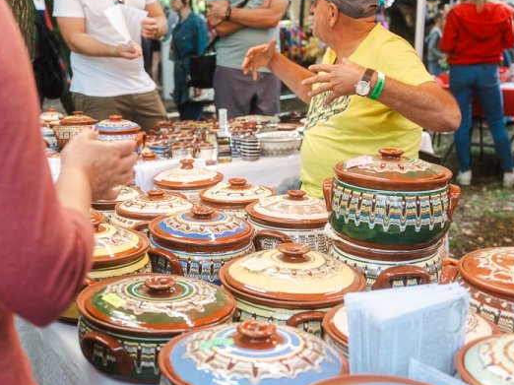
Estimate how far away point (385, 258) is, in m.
1.750
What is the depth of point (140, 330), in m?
1.400
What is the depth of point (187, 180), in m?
2.545
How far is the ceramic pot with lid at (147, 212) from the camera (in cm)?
220.7
